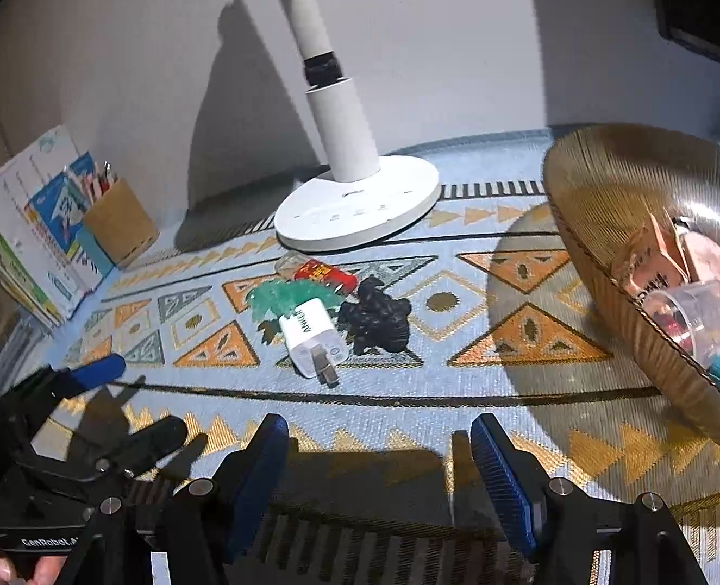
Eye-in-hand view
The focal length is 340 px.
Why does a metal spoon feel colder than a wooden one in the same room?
Metal conducts heat away from your hand faster than wood does.

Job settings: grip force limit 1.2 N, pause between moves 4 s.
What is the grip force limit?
1.2 N

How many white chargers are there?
There is one white charger.

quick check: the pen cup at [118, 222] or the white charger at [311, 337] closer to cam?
white charger

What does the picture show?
A gripper reaches over a patterned blue cloth holding a white charger, a few small green, black and red items, a white lamp stand, a large ribbed bowl, and some books with a pen holder.

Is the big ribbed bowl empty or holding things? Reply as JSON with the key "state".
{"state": "holding things"}

